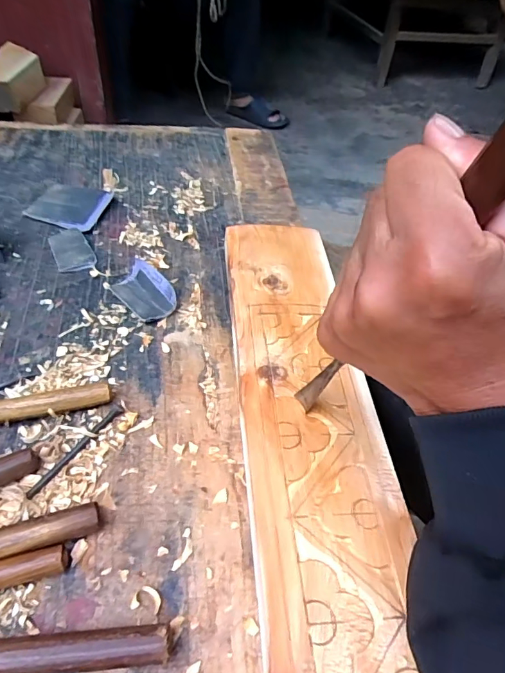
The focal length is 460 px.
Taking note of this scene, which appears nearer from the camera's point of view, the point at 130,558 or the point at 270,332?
the point at 130,558

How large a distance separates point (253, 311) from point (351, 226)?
1.072 meters

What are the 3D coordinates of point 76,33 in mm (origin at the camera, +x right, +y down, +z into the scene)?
(-424, -733, 1115)

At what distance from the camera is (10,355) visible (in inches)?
14.80

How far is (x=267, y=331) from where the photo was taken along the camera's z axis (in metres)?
0.378

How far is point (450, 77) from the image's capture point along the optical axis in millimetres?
2258

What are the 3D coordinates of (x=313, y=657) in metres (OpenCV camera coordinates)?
(0.031, 0.162, 0.233)

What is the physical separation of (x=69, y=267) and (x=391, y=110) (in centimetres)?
200.9

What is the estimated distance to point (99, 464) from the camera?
1.048 feet

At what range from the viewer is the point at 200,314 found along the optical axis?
424 millimetres

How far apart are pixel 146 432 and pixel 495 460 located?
0.765 ft

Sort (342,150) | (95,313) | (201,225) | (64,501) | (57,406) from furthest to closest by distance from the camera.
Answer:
(342,150) → (201,225) → (95,313) → (57,406) → (64,501)

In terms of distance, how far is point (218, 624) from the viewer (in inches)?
10.28

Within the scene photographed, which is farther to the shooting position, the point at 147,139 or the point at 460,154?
the point at 147,139

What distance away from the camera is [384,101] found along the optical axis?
2128mm

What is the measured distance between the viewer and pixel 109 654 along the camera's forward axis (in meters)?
0.235

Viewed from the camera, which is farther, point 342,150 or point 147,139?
point 342,150

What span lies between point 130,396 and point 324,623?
204 mm

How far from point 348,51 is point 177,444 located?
269.6 cm

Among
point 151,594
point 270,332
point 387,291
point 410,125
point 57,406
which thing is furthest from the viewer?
point 410,125

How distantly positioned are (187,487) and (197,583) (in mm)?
60

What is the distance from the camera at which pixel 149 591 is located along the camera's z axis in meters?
0.269

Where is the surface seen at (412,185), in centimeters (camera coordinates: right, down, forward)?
(5.9, -5.5, 17.0)
